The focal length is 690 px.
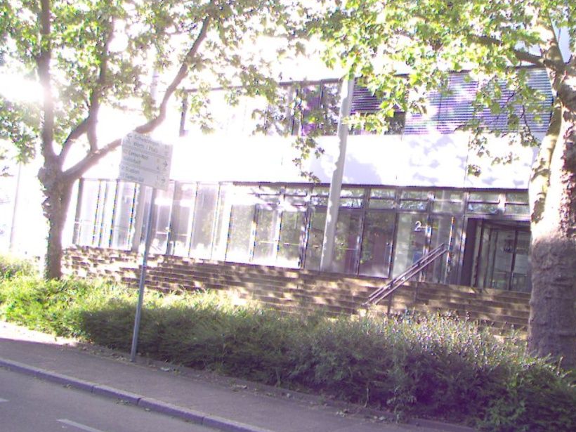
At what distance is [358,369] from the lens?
9092mm

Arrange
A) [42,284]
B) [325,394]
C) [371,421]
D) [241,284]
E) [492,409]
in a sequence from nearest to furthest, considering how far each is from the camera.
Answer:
1. [492,409]
2. [371,421]
3. [325,394]
4. [42,284]
5. [241,284]

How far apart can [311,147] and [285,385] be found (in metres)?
4.76

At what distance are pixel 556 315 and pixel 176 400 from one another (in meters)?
4.88

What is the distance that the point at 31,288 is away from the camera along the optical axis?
13.8m

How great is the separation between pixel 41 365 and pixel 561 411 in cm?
733

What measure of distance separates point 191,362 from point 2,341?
12.1ft

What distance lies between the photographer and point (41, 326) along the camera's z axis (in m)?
13.1

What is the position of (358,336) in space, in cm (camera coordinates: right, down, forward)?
(97, 158, 930)

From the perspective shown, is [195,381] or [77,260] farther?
[77,260]

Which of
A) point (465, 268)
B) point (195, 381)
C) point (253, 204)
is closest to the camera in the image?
point (195, 381)

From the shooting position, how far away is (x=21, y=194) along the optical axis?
98.8 feet

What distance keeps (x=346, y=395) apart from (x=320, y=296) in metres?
9.35

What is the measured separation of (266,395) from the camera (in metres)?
9.62

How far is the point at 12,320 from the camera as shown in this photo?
13.8 m

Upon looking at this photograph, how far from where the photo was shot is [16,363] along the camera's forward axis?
34.0 ft

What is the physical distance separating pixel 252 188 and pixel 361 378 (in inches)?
799

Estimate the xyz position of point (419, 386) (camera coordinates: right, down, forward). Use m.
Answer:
(1.67, 2.07, 8.51)

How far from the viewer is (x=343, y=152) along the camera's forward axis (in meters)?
20.8

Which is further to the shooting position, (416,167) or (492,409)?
(416,167)

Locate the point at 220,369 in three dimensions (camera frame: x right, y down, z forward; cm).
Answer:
(-103, 227, 1056)

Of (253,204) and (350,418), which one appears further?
(253,204)

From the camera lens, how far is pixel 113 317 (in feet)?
41.0
